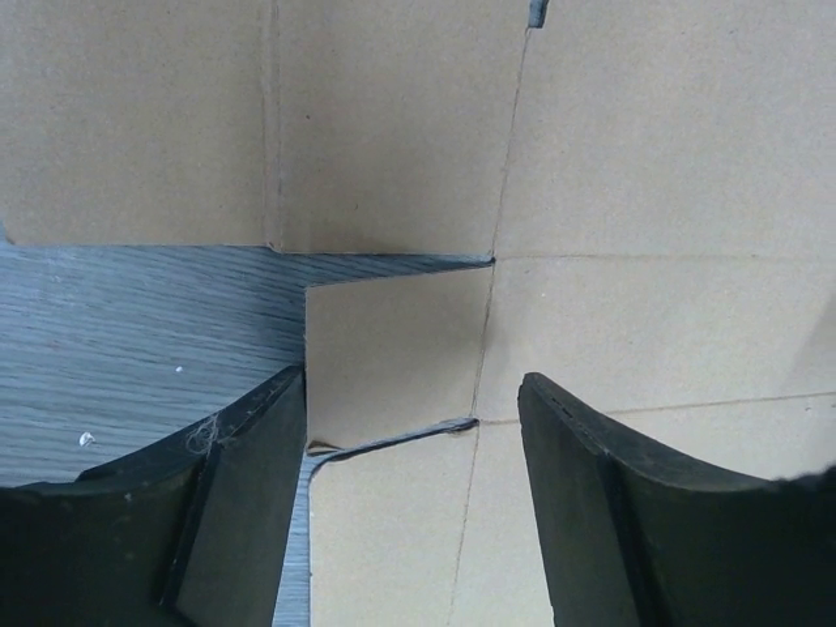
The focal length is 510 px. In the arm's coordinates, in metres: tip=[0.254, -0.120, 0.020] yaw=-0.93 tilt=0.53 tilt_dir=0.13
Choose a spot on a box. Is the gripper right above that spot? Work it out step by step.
Box: pixel (634, 153)
Going straight down, the gripper lands at: (401, 356)
Offset right in the picture ≈ 0.070 m
Offset up in the picture ≈ 0.060 m
Picture right, in the arm's axes = (cos(yaw), sin(yaw)) = (cos(-0.93), sin(-0.93)) = (0.598, -0.802)
Picture up, in the arm's axes = (-sin(yaw), cos(yaw)) = (0.802, 0.598)
Move = offset right × picture right + offset up × picture up = 0.070 × (0.598, -0.802) + 0.060 × (0.802, 0.598) = (0.090, -0.020) m
Goal = tip + move = (0.254, -0.120) + (0.090, -0.020) = (0.344, -0.140) m
Distance to move = √(0.090² + (-0.020)²) = 0.092 m
Lined up (within 0.02 m)? 0.092 ≥ 0.02, so no
